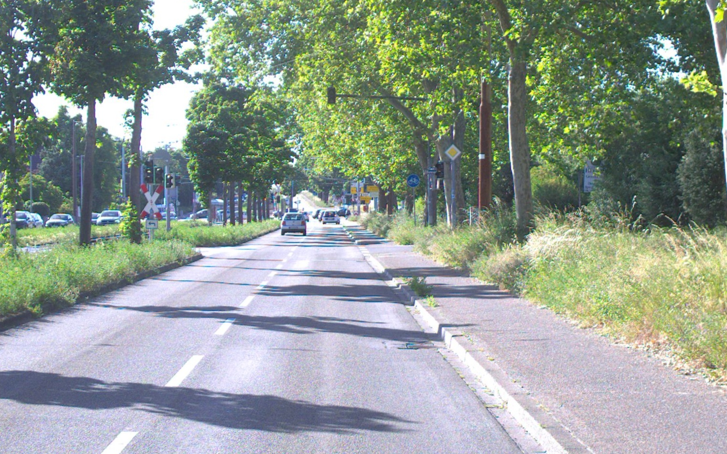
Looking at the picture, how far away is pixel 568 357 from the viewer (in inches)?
644

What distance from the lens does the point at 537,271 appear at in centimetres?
2745

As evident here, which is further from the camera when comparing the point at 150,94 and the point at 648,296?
the point at 150,94

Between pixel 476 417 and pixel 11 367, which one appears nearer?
pixel 476 417

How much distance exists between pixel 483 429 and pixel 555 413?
1.96 feet

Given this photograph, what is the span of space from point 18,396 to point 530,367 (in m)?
4.87

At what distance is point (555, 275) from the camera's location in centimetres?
2527

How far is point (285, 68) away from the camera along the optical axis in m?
54.9

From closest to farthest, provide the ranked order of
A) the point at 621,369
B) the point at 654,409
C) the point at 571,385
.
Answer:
the point at 654,409
the point at 571,385
the point at 621,369

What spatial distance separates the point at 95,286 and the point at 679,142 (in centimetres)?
2441

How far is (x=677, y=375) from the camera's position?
14360mm

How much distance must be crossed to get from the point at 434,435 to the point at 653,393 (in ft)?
8.05

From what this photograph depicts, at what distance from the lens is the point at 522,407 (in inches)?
509

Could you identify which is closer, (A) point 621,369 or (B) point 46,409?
(B) point 46,409

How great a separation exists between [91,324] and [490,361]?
7.35 meters

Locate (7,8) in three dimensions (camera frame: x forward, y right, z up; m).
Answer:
(28.21, -6.10, 3.72)

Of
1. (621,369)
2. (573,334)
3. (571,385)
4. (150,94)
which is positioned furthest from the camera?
(150,94)

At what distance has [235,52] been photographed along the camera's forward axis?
5937 cm

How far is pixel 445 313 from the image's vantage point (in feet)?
77.3

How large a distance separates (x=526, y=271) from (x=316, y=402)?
15.3m

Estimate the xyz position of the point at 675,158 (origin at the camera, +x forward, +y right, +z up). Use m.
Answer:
(47.08, 8.87, 1.94)

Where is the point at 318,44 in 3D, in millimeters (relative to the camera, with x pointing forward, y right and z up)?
(57364, -1568, 6303)

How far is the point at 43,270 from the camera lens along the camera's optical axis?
2528 centimetres
